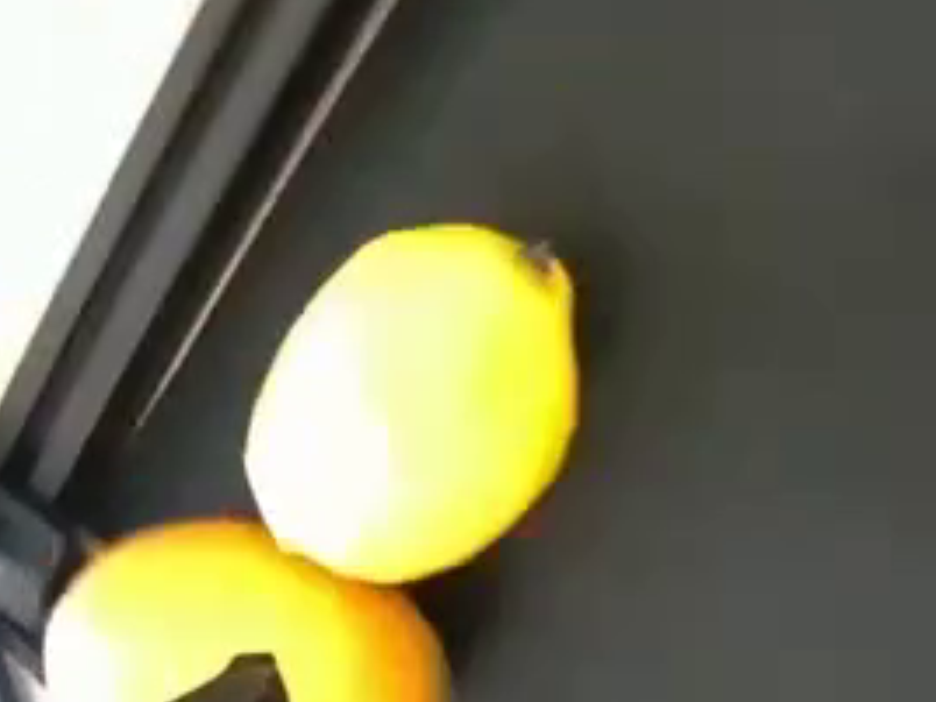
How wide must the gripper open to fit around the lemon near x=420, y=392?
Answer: It's about 4.5 cm across.
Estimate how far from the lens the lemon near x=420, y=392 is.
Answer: It's about 16.4 cm away.
